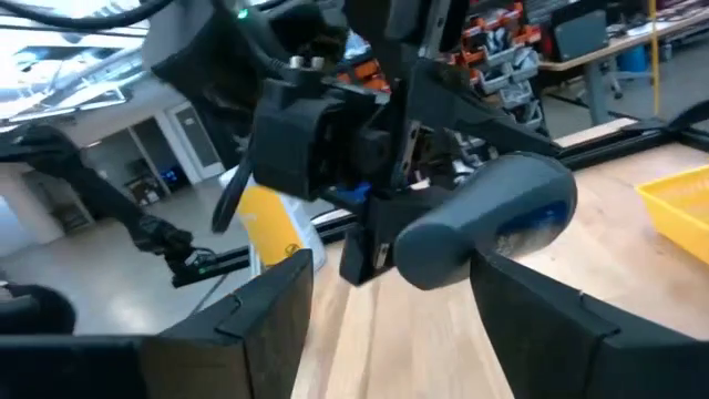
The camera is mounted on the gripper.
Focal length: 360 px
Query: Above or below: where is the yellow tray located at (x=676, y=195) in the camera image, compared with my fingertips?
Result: In the camera image, the yellow tray located at (x=676, y=195) is above the fingertips.
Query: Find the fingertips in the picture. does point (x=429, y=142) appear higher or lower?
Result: In the picture, point (x=429, y=142) appears higher than the fingertips.
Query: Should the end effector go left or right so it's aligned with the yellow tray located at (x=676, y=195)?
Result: Going by the photo, right.
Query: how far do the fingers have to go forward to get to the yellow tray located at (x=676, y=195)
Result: Roughly 270 millimetres ahead of the tips.
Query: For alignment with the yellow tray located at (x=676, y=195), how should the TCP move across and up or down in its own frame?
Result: Move the gripper 339 millimetres to the right and 74 millimetres down.
